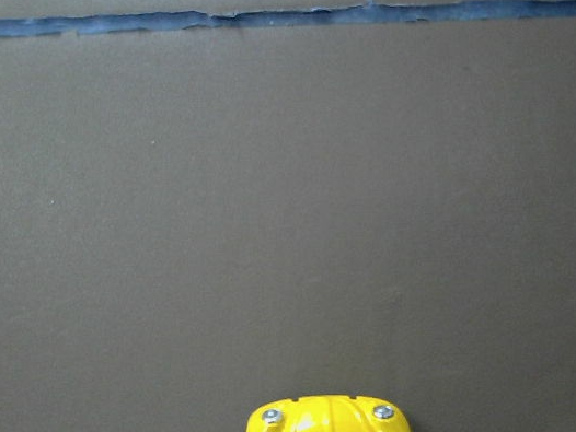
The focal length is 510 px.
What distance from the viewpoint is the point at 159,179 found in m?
0.191

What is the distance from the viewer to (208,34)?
0.209 meters

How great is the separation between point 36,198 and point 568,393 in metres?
0.196

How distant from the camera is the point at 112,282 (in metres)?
0.180

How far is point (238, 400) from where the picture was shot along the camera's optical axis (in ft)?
0.545

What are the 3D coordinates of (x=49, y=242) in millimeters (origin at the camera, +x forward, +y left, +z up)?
(186, 87, -10)

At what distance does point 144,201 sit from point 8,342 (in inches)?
2.60

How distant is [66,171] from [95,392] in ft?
0.269

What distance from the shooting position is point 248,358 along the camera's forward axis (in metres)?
0.170

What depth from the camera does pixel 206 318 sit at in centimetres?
17.5

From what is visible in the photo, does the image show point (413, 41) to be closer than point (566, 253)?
No

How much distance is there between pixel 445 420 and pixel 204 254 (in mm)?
96

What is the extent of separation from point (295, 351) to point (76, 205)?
0.318ft

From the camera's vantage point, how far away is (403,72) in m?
0.198

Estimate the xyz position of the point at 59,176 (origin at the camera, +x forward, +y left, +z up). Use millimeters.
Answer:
(194, 86, 15)

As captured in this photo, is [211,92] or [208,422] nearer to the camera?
[208,422]

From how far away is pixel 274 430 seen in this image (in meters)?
0.140

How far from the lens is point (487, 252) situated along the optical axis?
17.6 centimetres

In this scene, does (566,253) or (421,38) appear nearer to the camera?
(566,253)

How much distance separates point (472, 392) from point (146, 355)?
107 millimetres

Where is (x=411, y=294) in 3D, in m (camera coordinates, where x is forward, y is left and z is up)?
(0.173, -0.042, -0.027)
